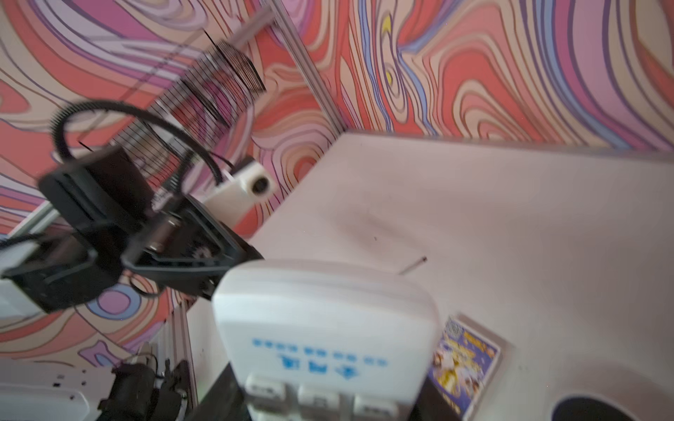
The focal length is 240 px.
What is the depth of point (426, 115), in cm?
55.1
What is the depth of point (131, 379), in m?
0.395
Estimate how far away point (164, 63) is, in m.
0.547
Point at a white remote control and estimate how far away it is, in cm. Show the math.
Pixel: (307, 306)
Edge pixels: (223, 340), (437, 340)
Size in pixels = 437 - 223 = 214 px
Physical size ≈ 4.8 cm
Distance from the camera = focal length × physical size / size in pixels = 240 × 4.8 / 214 = 5.4 cm
